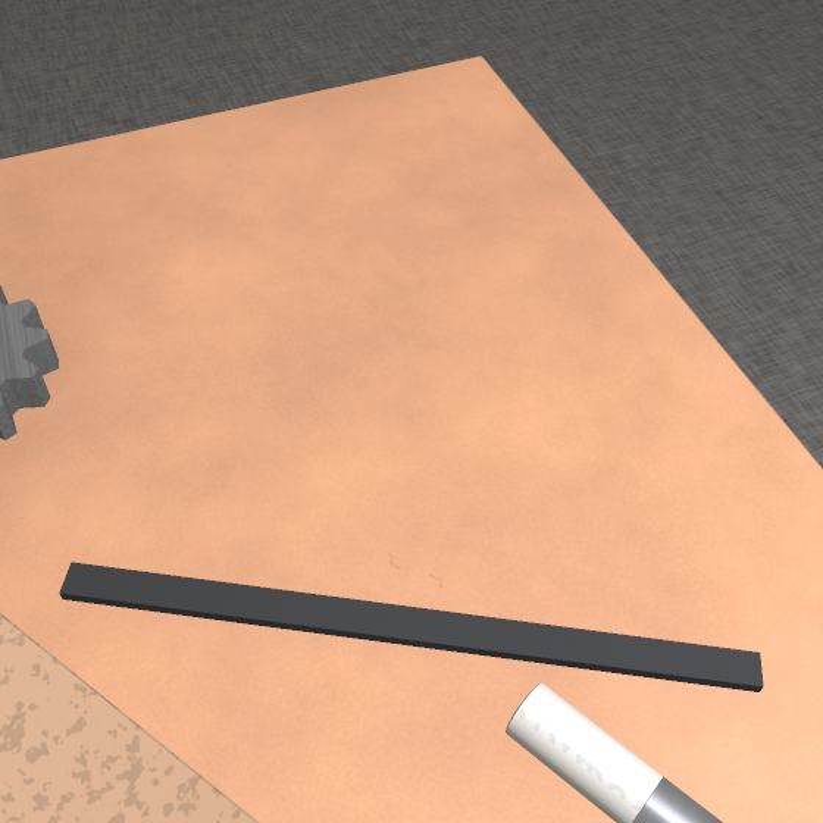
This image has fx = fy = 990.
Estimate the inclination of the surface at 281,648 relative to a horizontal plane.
0 degrees
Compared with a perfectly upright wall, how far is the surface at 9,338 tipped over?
90 degrees
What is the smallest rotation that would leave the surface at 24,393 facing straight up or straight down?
90 degrees
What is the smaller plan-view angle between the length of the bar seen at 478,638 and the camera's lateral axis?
7 degrees
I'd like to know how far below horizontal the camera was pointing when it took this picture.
51 degrees
